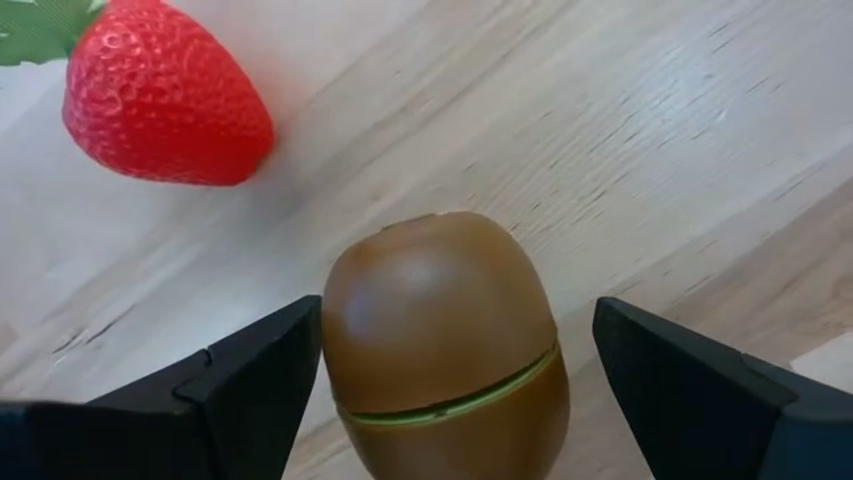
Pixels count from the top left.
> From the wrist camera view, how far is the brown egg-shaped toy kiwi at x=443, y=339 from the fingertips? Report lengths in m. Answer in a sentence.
Measured from the fingertips, the brown egg-shaped toy kiwi at x=443, y=339 is 0.027 m away.
